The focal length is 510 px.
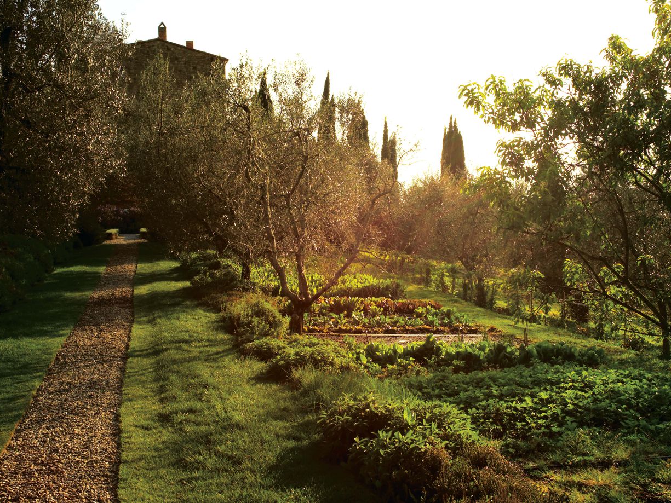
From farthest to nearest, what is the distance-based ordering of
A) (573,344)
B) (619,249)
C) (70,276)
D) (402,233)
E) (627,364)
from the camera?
(402,233) → (70,276) → (573,344) → (627,364) → (619,249)

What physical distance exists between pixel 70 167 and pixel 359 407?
11.5 meters

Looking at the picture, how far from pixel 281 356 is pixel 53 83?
10.1 metres

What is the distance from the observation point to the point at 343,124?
52.3 ft

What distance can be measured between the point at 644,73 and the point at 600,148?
4.34 feet

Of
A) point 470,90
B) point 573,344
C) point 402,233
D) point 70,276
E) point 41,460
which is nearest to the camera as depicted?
point 41,460

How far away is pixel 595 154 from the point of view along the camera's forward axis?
706 cm

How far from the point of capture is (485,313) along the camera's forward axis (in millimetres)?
19934

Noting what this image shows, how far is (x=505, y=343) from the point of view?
11.3 m

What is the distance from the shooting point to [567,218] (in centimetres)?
713

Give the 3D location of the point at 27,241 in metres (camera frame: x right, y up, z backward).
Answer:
(-10.83, 0.35, -18.35)

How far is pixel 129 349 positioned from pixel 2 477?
16.7 ft

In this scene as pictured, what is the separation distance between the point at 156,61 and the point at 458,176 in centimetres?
2325

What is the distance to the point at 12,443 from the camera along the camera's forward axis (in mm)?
6500

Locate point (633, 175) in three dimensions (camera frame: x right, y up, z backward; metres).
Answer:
(4.31, 1.09, -7.24)

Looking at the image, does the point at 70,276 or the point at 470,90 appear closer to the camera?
the point at 470,90

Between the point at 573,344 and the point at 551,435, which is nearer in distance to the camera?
the point at 551,435

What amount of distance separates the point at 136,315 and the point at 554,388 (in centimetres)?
1050

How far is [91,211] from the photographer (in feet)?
92.4

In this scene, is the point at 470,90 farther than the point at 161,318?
No

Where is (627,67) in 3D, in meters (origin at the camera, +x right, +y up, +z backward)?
(4.31, 2.71, -7.39)

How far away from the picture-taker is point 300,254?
12301 millimetres

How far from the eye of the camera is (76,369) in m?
9.42
